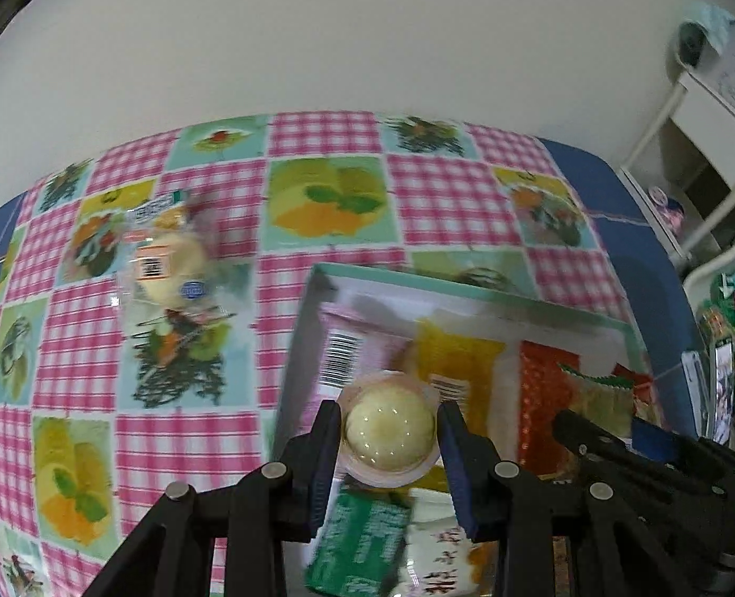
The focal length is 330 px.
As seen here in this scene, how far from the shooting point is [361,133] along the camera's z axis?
341mm

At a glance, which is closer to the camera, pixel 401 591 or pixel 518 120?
pixel 401 591

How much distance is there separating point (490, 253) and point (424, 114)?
228 mm

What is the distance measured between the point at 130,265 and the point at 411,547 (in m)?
0.264

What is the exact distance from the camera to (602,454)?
3.94 inches

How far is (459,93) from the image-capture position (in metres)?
0.356

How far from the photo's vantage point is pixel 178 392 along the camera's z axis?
20.0cm

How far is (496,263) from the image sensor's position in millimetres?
282

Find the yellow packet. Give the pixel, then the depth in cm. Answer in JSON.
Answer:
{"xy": [456, 365], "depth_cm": 18.4}

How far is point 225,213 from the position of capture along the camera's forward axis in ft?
0.899

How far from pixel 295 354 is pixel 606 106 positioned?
588 millimetres

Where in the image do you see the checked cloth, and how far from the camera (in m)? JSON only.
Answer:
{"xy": [440, 196], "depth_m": 0.307}

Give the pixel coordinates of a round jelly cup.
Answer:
(390, 431)

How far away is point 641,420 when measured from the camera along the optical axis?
5.31 inches

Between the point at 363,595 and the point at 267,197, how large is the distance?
319mm

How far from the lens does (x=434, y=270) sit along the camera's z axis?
27.0 centimetres

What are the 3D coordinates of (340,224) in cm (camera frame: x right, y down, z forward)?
(-2.4, -6.5, 27.9)

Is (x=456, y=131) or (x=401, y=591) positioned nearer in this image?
(x=401, y=591)

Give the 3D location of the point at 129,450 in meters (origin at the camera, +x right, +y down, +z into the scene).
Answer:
(-0.179, 0.106, 0.172)

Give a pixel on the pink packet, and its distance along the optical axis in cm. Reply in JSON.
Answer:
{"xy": [343, 355], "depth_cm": 18.5}

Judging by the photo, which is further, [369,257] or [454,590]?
[369,257]
